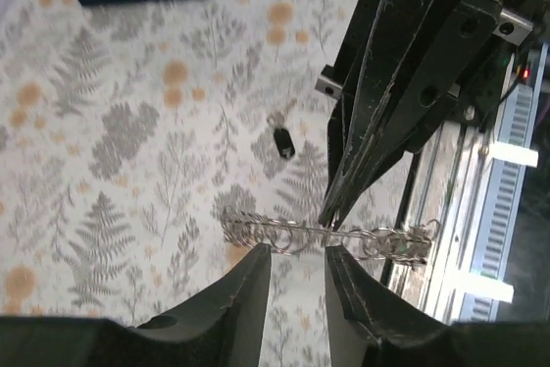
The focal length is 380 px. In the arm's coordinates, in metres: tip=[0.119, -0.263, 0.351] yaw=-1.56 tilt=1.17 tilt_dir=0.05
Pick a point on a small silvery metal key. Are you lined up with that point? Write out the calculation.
Small silvery metal key: at (276, 120)
Going straight down, the gripper lands at: (324, 299)
Offset right in the image ≈ -0.060 m
Offset up in the image ≈ 0.242 m
Image right, in the arm's axes = (cos(yaw), sin(yaw)) = (cos(-1.56), sin(-1.56)) = (0.011, -1.000)
Image up, in the arm's axes = (-sin(yaw), cos(yaw)) = (1.000, 0.011)
Move = offset right × image right + offset up × image up = -0.060 × (0.011, -1.000) + 0.242 × (1.000, 0.011) = (0.241, 0.063) m
Goal = tip + move = (0.119, -0.263) + (0.241, 0.063) = (0.360, -0.200) m
Distance to move = √(0.241² + 0.063²) = 0.249 m
Lined up (within 0.02 m)? 0.249 ≥ 0.02, so no
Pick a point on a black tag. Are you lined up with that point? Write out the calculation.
Black tag: at (283, 140)
Going straight down, the gripper lands at: (324, 299)
Offset right in the image ≈ -0.051 m
Offset up in the image ≈ 0.210 m
Image right, in the arm's axes = (cos(yaw), sin(yaw)) = (cos(-1.56), sin(-1.56)) = (0.011, -1.000)
Image up, in the arm's axes = (-sin(yaw), cos(yaw)) = (1.000, 0.011)
Move = offset right × image right + offset up × image up = -0.051 × (0.011, -1.000) + 0.210 × (1.000, 0.011) = (0.209, 0.053) m
Goal = tip + move = (0.119, -0.263) + (0.209, 0.053) = (0.328, -0.210) m
Distance to move = √(0.209² + 0.053²) = 0.216 m
Lined up (within 0.02 m)? 0.216 ≥ 0.02, so no
